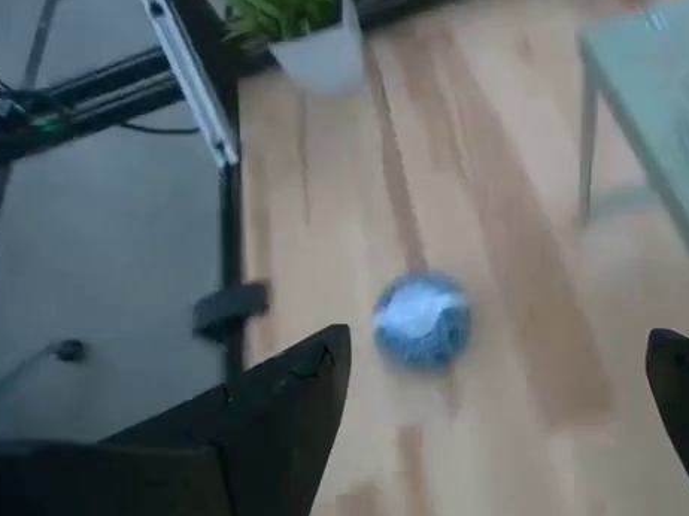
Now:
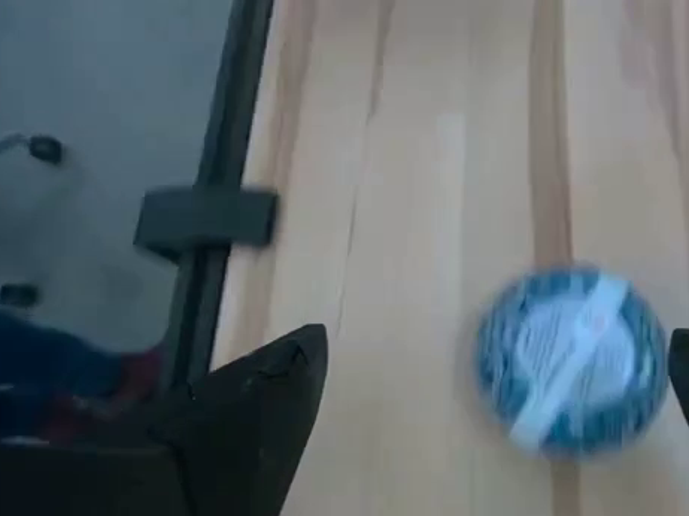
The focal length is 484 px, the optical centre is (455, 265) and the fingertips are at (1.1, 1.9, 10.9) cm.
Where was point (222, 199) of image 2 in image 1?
[236, 293]
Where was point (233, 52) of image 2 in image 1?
[224, 213]
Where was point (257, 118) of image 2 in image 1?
[246, 244]
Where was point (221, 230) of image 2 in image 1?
[239, 310]
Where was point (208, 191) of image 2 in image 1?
[227, 291]
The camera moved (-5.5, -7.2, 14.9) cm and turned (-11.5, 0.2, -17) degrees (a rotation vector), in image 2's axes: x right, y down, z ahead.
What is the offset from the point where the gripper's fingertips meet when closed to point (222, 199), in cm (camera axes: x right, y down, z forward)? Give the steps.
Match in image 1: (236, 293)
Lens distortion: small
Corrected for the turn = (236, 293) rotated by (11.5, -0.2, 17) degrees = (245, 129)
Shift in y = 129 - 199 = -70 px
Pixels from centre = 129 - 265 = -136 px
Depth = (focal length * move down - pixels from centre * move ahead) / shift = (484 * (-7.2) - (-136) * 14.9) / (-70) = (-3484.8 - (-2026.4)) / (-70) = -1458.4 / (-70) = 20.8 cm
Right of the camera = (x - centre x) * depth / focal length = (222 - 455) * 20.8 / 484 = -10.0 cm
Down from the camera = (y - centre y) * depth / focal length = (199 - 265) * 20.8 / 484 = -2.8 cm
Offset = (right, down, depth) - fingertips = (-10.0, -2.8, 20.8) - (1.1, 1.9, 10.9) = (-11.1, -4.7, 9.9) cm
Between the fingers? no
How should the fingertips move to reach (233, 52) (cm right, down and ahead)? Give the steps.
Match in image 1: (224, 213)
Lens distortion: small
Corrected for the turn = (224, 213) rotated by (11.5, -0.2, 17) degrees = (250, 41)
Shift in x = 250 - 233 = 17 px
Pixels from centre = 250 - 455 = -205 px
Depth = (focal length * move right - pixels from centre * move ahead) / shift = (484 * (-5.5) - (-205) * 14.9) / 17 = (-2662 - (-3054.5)) / 17 = 392.5 / 17 = 23.1 cm
Right of the camera: about -10.7 cm
Down from the camera: about -10.3 cm
Offset = (right, down, depth) - fingertips = (-10.7, -10.3, 23.1) - (1.1, 1.9, 10.9) = (-11.8, -12.2, 12.2) cm
Between the fingers? no
